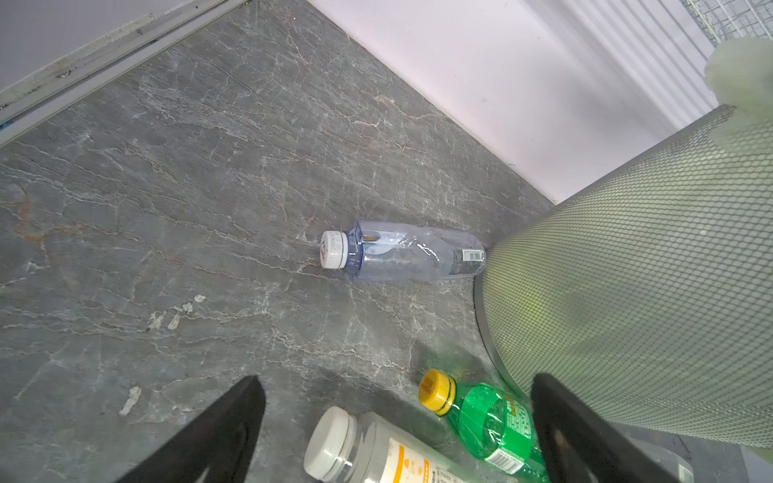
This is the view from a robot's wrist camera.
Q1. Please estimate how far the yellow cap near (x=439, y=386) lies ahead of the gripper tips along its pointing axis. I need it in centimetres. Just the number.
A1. 9.4

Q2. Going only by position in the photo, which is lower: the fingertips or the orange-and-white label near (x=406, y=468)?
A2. the orange-and-white label near (x=406, y=468)

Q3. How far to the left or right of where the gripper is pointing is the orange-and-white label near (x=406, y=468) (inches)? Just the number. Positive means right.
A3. 0.5

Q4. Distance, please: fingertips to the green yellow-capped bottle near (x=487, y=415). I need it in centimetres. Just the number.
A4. 18.7

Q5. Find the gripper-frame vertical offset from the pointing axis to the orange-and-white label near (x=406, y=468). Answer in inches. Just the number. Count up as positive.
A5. -5.1

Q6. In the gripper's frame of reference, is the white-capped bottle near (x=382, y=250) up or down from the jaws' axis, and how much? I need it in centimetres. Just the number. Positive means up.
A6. -3.4

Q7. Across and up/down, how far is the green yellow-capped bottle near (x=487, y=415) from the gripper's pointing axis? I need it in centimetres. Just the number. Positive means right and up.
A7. 8.4, -14.5

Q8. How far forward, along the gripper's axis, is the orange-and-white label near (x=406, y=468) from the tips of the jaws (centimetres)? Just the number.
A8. 4.0

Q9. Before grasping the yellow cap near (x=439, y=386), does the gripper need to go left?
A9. no

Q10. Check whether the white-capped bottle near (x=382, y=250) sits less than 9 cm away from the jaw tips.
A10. no

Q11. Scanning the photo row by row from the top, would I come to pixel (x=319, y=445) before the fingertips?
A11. no

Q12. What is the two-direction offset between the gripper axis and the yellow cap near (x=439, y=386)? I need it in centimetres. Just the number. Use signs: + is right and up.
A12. 4.3, -12.4

